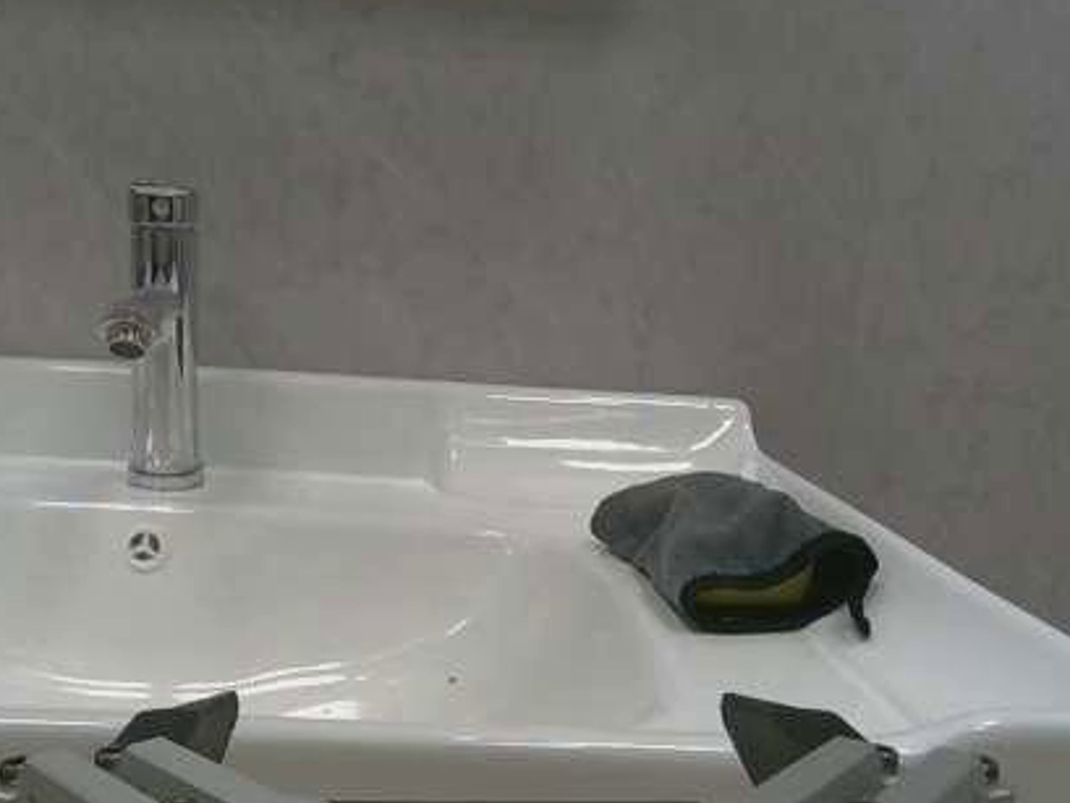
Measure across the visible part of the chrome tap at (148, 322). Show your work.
True size ≈ 19.2 cm
Edge pixels: (144, 184), (153, 487)
Size in the image = √((153 - 144)² + (487 - 184)²) = 303 px
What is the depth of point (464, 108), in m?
0.702
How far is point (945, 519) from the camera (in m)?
0.788
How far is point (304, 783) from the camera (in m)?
0.311
